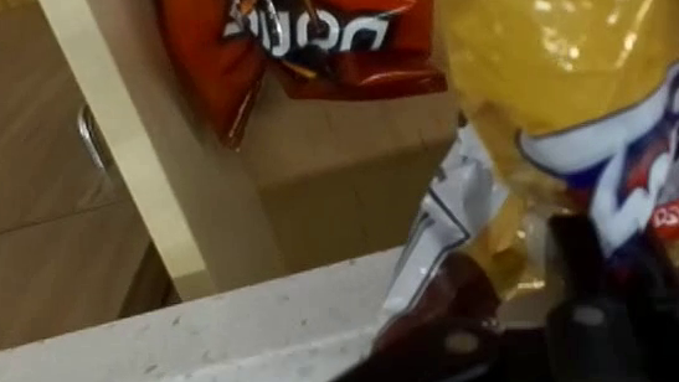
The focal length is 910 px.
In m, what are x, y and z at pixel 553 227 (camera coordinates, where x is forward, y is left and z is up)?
(0.156, -0.037, -0.006)

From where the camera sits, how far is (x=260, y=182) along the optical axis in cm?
37.7

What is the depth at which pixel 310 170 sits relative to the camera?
14.79 inches

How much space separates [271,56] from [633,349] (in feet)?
0.710

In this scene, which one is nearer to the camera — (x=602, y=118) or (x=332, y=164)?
(x=602, y=118)

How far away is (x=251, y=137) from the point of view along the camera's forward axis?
0.367 m

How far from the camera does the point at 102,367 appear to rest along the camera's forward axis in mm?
255

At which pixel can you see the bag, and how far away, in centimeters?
[591, 40], 13.3 centimeters

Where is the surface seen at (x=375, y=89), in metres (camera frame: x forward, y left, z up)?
(0.322, -0.013, 0.036)

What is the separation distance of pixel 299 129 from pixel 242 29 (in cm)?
6.7

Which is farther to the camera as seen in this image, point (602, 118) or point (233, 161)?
point (233, 161)

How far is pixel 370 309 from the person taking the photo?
23.7 cm

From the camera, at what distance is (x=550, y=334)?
0.123 metres

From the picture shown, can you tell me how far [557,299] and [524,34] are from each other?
0.141ft

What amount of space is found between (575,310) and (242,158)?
0.253 m

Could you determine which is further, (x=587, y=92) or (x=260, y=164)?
(x=260, y=164)

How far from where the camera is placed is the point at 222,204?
337 mm

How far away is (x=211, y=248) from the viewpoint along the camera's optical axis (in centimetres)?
31.3
